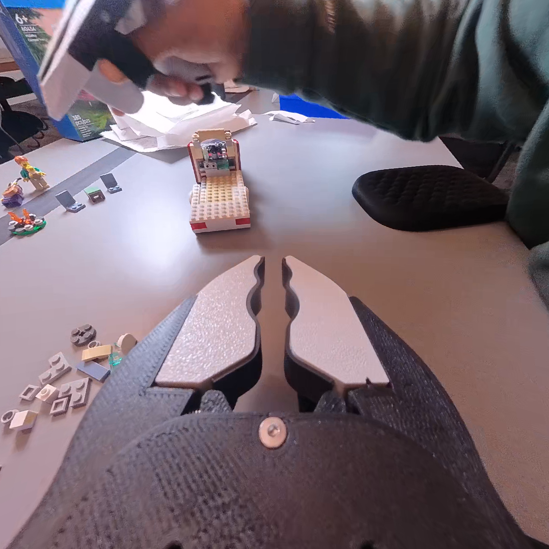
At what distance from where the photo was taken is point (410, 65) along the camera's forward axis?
0.744 feet

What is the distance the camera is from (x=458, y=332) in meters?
0.183

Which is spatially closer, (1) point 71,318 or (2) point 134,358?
(2) point 134,358

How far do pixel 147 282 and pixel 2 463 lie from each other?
0.135m

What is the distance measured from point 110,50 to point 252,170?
0.725 feet

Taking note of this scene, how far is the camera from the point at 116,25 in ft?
0.528

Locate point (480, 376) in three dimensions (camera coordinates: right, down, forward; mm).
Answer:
(144, 71, 161)

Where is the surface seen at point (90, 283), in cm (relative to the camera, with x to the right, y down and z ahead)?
(-17.1, 0.9, 21.4)

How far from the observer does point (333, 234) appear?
266 mm

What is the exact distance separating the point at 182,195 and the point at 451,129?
0.345 meters

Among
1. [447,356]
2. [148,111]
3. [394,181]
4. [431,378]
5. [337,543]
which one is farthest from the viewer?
[148,111]

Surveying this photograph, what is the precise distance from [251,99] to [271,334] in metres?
0.975

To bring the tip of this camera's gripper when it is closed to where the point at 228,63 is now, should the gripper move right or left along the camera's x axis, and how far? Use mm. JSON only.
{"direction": "left", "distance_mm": 42}

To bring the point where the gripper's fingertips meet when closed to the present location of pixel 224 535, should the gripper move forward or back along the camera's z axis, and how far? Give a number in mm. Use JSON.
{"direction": "back", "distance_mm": 107}

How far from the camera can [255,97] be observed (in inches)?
34.70

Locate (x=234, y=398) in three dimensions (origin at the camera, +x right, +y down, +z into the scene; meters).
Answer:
(-0.013, 0.040, 0.074)

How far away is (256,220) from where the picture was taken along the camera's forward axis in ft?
0.929

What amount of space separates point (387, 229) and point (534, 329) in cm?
15.2

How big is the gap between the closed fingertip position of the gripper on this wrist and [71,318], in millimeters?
178

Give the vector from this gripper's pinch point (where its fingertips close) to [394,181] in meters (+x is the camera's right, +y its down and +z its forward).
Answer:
(0.162, -0.116, 0.165)

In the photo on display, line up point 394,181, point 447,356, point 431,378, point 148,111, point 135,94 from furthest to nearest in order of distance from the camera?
point 148,111
point 394,181
point 135,94
point 447,356
point 431,378

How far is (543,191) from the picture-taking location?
216mm

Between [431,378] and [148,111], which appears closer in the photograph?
[431,378]

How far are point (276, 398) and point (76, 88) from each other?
0.889 feet

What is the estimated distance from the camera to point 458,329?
185mm

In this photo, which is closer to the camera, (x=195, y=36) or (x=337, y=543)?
(x=337, y=543)

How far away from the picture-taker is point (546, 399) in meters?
0.151
